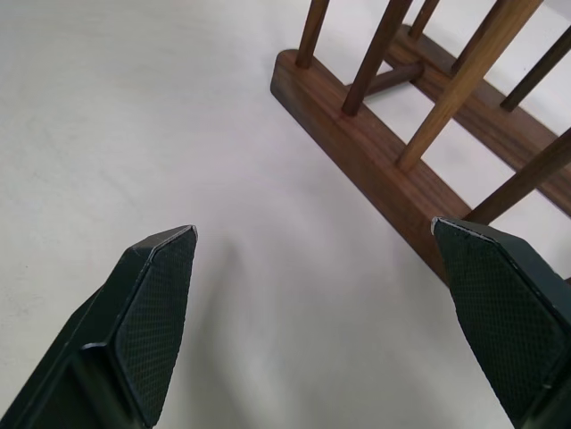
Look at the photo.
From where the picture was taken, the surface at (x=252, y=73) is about 199 millimetres away.
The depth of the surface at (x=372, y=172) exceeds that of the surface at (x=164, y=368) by 80 millimetres.
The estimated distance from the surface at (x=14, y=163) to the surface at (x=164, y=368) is 114 millimetres.
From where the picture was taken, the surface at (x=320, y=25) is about 164 millimetres away.
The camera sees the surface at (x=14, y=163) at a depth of 137 millimetres.
